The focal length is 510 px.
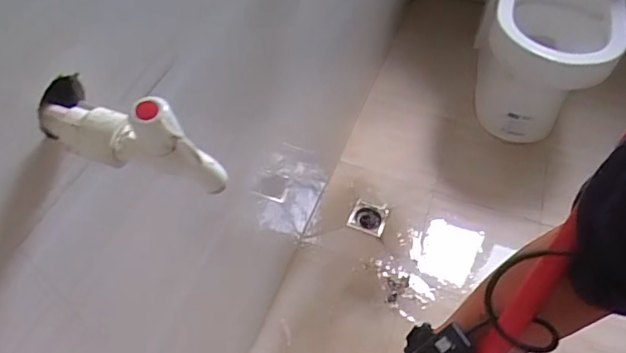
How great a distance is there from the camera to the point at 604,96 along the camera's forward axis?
1.445 metres

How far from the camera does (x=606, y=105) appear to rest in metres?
1.465

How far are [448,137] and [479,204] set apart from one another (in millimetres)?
243

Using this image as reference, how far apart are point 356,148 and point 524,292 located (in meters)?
1.143

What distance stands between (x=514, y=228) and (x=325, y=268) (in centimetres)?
57.2

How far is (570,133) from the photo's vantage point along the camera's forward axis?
1.530 metres

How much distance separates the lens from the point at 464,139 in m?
1.583

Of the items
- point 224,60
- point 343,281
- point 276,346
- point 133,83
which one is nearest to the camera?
point 133,83

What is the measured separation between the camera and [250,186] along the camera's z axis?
5.425ft

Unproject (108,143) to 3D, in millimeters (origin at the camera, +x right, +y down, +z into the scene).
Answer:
(-136, -22, 342)

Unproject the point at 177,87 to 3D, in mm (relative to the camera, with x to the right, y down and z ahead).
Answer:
(-299, -197, 1137)

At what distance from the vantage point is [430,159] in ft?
5.155

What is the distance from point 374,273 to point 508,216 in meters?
0.460

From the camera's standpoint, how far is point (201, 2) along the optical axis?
716 mm

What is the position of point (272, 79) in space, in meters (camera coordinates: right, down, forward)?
(-0.093, -0.220, 1.161)

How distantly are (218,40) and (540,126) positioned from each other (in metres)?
1.032

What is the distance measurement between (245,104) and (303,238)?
0.381m

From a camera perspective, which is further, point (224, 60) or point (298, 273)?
point (298, 273)

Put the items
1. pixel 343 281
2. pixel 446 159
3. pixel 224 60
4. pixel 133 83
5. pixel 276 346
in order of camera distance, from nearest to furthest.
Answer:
pixel 133 83
pixel 224 60
pixel 276 346
pixel 343 281
pixel 446 159

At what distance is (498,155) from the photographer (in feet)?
5.076

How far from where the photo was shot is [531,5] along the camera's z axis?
1.335 metres

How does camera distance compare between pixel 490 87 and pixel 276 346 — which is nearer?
pixel 276 346

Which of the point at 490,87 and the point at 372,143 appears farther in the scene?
the point at 372,143
